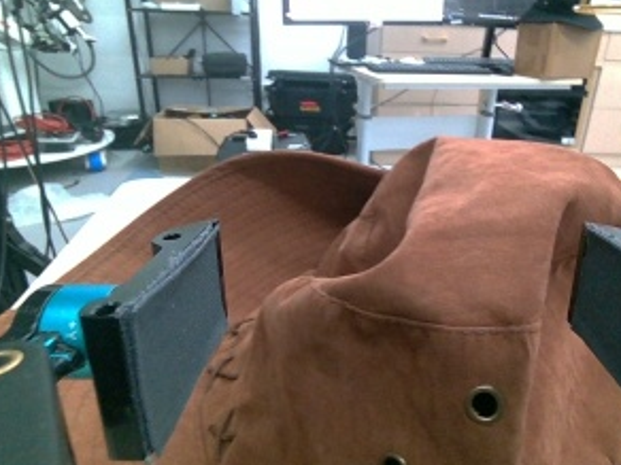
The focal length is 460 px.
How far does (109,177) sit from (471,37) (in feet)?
6.577

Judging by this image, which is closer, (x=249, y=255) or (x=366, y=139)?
(x=249, y=255)

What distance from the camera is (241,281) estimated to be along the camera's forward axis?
0.289 m

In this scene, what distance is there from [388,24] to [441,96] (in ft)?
2.980

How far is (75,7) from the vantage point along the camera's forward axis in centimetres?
248.5

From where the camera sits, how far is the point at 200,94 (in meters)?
3.016

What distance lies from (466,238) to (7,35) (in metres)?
2.664

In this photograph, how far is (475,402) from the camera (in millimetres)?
101

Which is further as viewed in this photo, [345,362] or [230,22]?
[230,22]

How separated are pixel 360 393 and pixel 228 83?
120.66 inches

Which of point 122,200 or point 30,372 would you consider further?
point 122,200

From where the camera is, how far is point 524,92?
251.5 cm

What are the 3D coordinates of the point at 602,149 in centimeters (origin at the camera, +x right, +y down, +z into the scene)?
(174.3, -49.4, 258.2)

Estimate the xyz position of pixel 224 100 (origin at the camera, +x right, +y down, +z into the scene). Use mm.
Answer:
(-549, -853, 3019)

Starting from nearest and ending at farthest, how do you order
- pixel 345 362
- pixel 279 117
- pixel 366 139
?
1. pixel 345 362
2. pixel 366 139
3. pixel 279 117

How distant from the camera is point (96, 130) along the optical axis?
260.1cm

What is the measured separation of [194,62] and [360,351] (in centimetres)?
295.3

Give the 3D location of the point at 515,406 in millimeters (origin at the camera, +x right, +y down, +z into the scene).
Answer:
(45, 38, 98)

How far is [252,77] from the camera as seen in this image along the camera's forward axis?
9.212ft

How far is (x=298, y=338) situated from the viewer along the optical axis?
139mm

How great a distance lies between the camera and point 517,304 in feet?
0.333

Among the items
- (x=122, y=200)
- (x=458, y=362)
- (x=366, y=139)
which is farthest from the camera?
(x=366, y=139)

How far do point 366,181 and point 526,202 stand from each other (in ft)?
0.588
